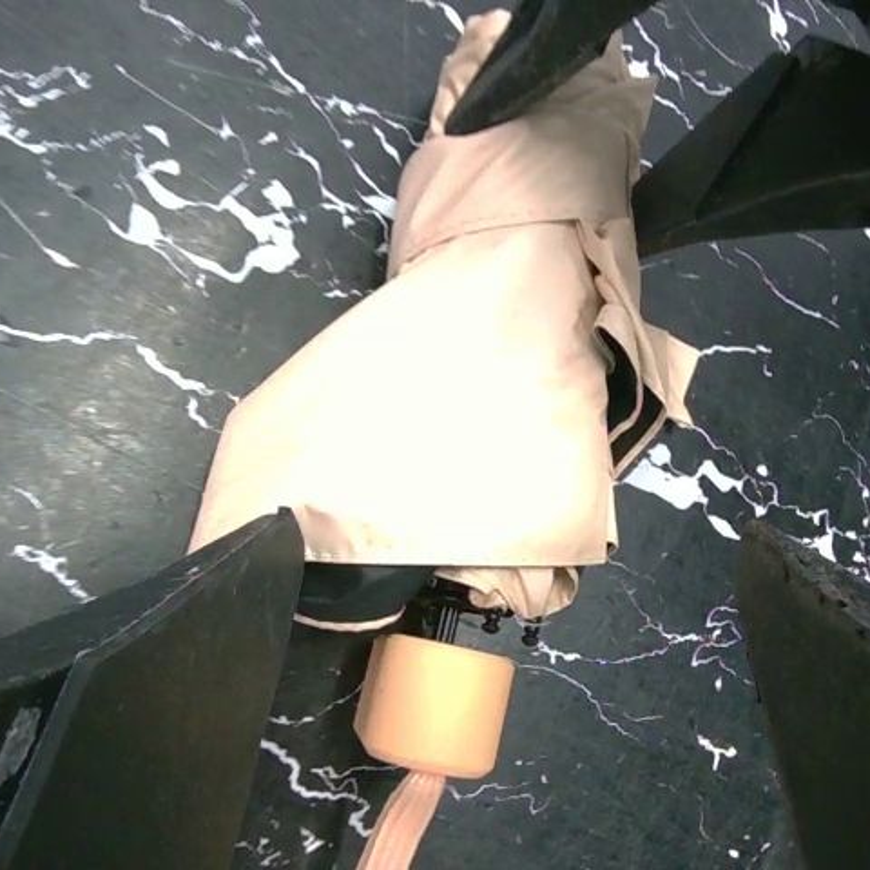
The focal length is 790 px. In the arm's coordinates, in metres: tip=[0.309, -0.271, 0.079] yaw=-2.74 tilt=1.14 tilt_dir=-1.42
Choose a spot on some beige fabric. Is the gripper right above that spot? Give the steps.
Beige fabric: at (421, 434)
Going straight down, the gripper lands at: (497, 537)
Gap right in the image ≈ -0.015 m
Gap up in the image ≈ 0.019 m
Image right, in the arm's axes = (cos(yaw), sin(yaw)) = (cos(-2.74), sin(-2.74)) = (-0.920, -0.391)
Image up, in the arm's axes = (-sin(yaw), cos(yaw)) = (0.391, -0.920)
Move = gap right × image right + gap up × image up = -0.015 × (-0.920, -0.391) + 0.019 × (0.391, -0.920) = (0.021, -0.012) m
Target = tip + move = (0.309, -0.271) + (0.021, -0.012) = (0.330, -0.283) m
Distance to move = √(0.021² + (-0.012)²) = 0.024 m
Lined up (within 0.02 m)? 0.024 ≥ 0.02, so no
